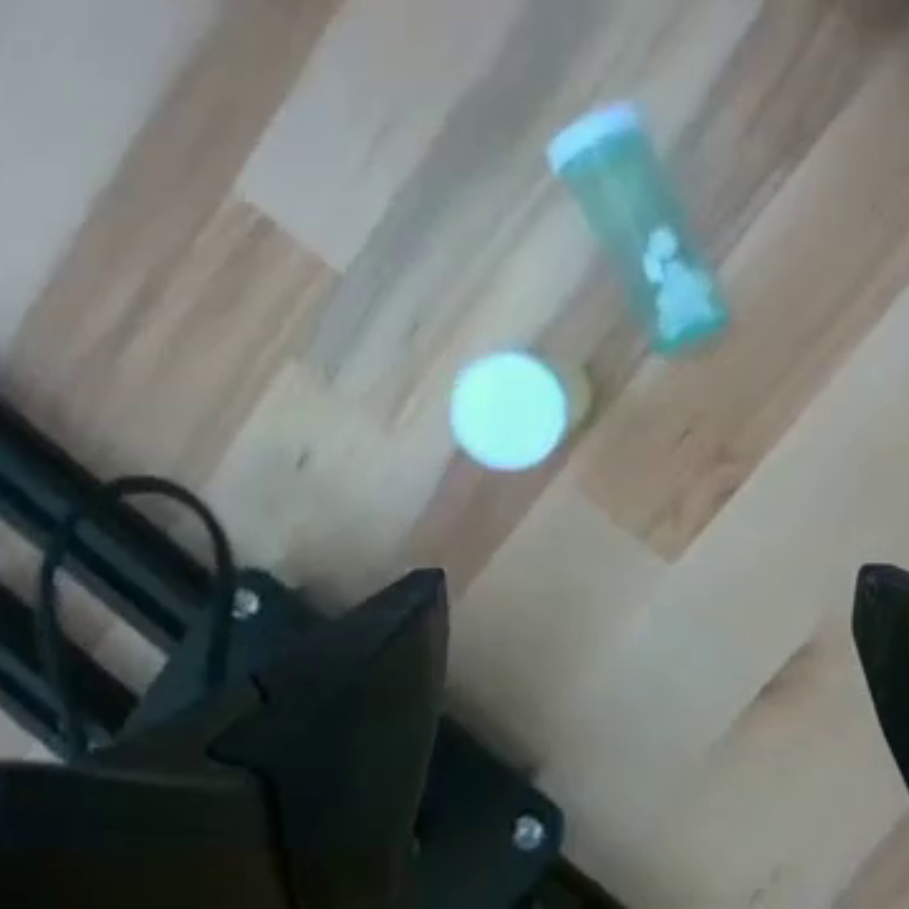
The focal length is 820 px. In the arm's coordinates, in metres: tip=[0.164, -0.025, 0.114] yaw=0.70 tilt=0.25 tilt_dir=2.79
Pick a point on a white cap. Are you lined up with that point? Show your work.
White cap: at (508, 400)
Going straight down, the gripper lands at: (669, 468)
Error right in the picture ≈ -0.034 m
Error up in the picture ≈ 0.023 m
Picture right, in the arm's axes = (cos(yaw), sin(yaw)) = (cos(0.70), sin(0.70)) = (0.765, 0.644)
Picture up, in the arm's axes = (-sin(yaw), cos(yaw)) = (-0.644, 0.765)
Move = error right * picture right + error up * picture up = -0.034 * (0.765, 0.644) + 0.023 * (-0.644, 0.765) = (-0.041, -0.004) m
New position = tip + move = (0.164, -0.025) + (-0.041, -0.004) = (0.123, -0.029) m
Length of the move = sqrt((-0.041)^2 + (-0.004)^2) = 0.041 m
Lined up (within 0.02 m)? 0.041 >= 0.02, so no
